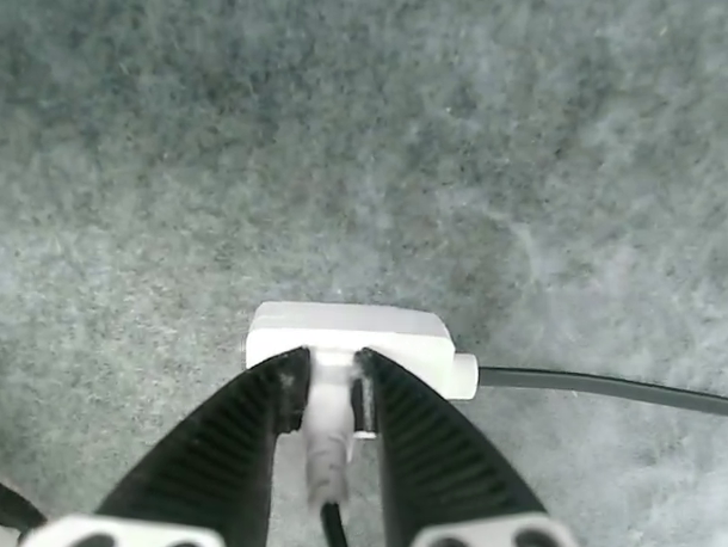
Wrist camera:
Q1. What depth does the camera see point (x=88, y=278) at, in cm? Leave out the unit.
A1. 12.1

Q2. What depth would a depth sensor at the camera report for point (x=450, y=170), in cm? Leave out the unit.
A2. 11.2

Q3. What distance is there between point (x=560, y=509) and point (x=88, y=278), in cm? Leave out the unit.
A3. 13.9

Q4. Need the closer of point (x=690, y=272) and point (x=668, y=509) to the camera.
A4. point (x=690, y=272)

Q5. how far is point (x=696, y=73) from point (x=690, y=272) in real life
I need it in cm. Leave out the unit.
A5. 4.4

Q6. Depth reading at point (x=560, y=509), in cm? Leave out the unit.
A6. 15.4

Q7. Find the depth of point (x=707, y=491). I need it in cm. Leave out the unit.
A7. 15.3

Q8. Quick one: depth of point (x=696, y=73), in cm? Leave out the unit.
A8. 10.5

